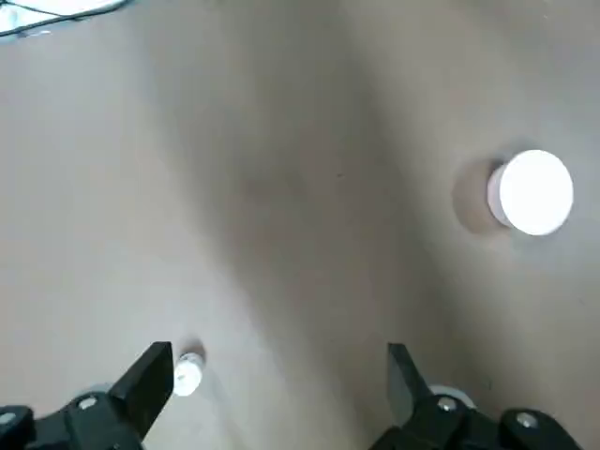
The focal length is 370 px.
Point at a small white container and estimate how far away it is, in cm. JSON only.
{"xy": [530, 189], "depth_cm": 52.0}
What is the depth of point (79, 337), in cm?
45.1
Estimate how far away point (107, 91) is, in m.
0.452
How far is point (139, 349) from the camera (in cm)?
46.5
